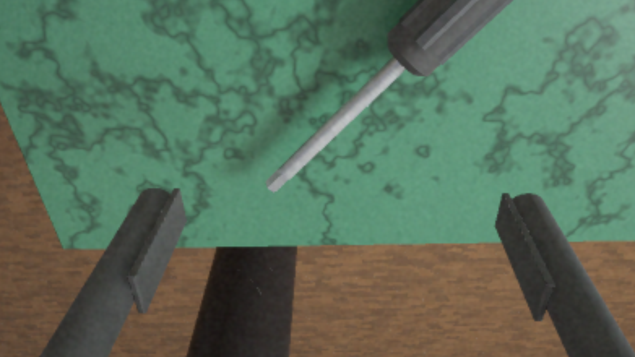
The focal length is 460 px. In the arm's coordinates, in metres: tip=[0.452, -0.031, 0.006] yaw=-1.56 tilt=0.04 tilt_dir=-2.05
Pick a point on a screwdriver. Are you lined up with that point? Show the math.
Screwdriver: pixel (427, 36)
Where the gripper would land: (335, 90)
Offset right in the picture ≈ 0.030 m
Offset up in the picture ≈ 0.032 m
Picture right, in the arm's axes = (cos(yaw), sin(yaw)) = (cos(-1.56), sin(-1.56)) = (0.011, -1.000)
Picture up, in the arm's axes = (-sin(yaw), cos(yaw)) = (1.000, 0.011)
Move = offset right * picture right + offset up * picture up = 0.030 * (0.011, -1.000) + 0.032 * (1.000, 0.011) = (0.032, -0.030) m
Target = tip + move = (0.452, -0.031) + (0.032, -0.030) = (0.484, -0.061) m
Length of the move = sqrt(0.032^2 + (-0.030)^2) = 0.044 m
Lined up (within 0.02 m)? 0.044 >= 0.02, so no
